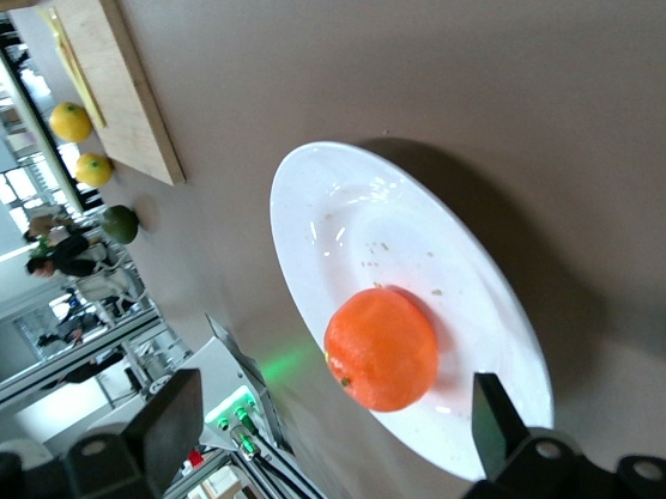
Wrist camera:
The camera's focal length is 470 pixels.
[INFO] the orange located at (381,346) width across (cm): 6.9
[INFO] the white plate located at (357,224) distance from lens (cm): 29.1
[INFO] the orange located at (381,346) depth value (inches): 10.2
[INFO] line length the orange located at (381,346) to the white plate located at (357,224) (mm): 76
